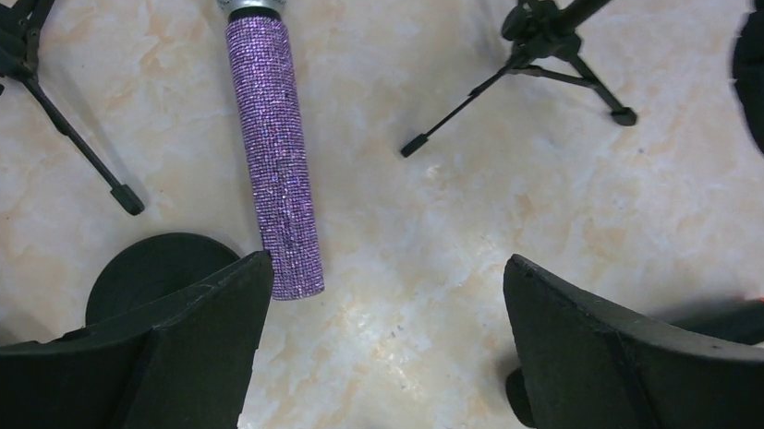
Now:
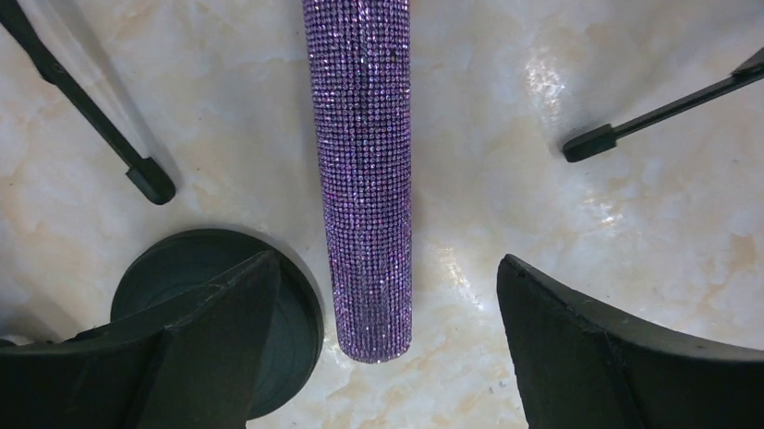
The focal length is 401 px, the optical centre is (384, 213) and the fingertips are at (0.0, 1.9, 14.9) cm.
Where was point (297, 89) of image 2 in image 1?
[230, 133]
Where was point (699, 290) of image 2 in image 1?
[509, 233]
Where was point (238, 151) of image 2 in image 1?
[191, 176]
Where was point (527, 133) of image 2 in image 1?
[378, 145]
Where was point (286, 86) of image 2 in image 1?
[223, 131]
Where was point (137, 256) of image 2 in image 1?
[109, 260]
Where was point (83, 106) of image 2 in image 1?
[83, 148]
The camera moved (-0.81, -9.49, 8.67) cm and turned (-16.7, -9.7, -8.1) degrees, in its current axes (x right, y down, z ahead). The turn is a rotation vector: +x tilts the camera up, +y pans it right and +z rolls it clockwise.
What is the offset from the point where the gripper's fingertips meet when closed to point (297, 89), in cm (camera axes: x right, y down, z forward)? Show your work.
In image 1: (230, 133)
Lens distortion: small
With the camera's turn undone = (230, 133) rotated by (16.7, 9.7, 8.1) degrees = (313, -11)
Disparity in y = -11 - 89 = -100 px
Pixels from centre = -11 - 213 = -224 px
Depth = (focal length * move down - pixels from centre * move ahead) / disparity = (401 * (-9.49) - (-224) * 8.67) / (-100) = (-3805.49 - (-1942.08)) / (-100) = -1863.41 / (-100) = 18.6 cm
Right of the camera = (x - centre x) * depth / focal length = (297 - 384) * 18.6 / 401 = -4.0 cm
Down from the camera = (y - centre y) * depth / focal length = (89 - 213) * 18.6 / 401 = -5.8 cm
Offset = (right, down, depth) - fingertips = (-4.0, -5.8, 18.6) - (0.0, 1.9, 14.9) = (-4.0, -7.7, 3.7) cm
Between the fingers? no
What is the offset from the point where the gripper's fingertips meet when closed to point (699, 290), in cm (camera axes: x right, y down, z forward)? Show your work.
In image 1: (509, 233)
Lens distortion: small
With the camera's turn undone = (509, 233) rotated by (16.7, 9.7, 8.1) degrees = (597, 136)
Disparity in y = 136 - 290 = -154 px
Pixels from centre = 136 - 213 = -77 px
Depth = (focal length * move down - pixels from centre * move ahead) / disparity = (401 * (-9.49) - (-77) * 8.67) / (-154) = (-3805.49 - (-667.59)) / (-154) = -3137.9 / (-154) = 20.4 cm
Right of the camera ~ 16.3 cm
Down from the camera ~ 4.0 cm
Offset = (right, down, depth) - fingertips = (16.3, 4.0, 20.4) - (0.0, 1.9, 14.9) = (16.3, 2.1, 5.5) cm
Between the fingers? no
